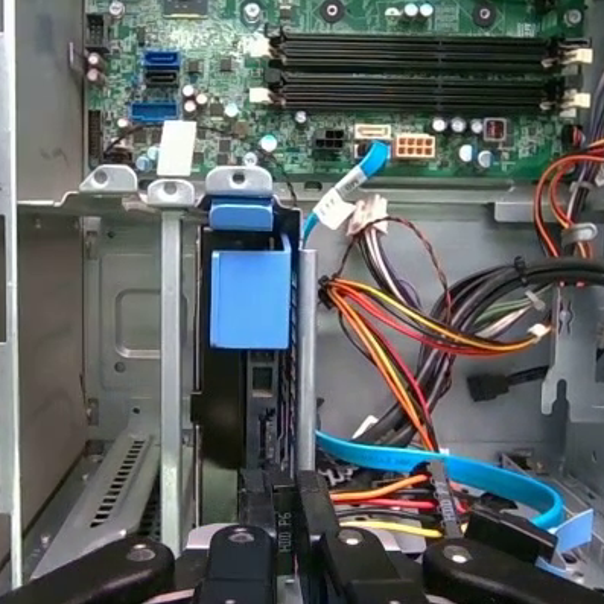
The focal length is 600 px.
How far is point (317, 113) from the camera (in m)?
0.294
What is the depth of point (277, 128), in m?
0.295
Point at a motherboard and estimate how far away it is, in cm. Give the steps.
Location: (308, 23)
Endpoints: (85, 35), (580, 35)
Size in the image = 580 − 85 = 495 px
Real size ≈ 24.2 cm
Depth = focal length × real size / size in the image = 600 × 24.2 / 495 = 29.3 cm
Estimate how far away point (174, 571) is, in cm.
9.8
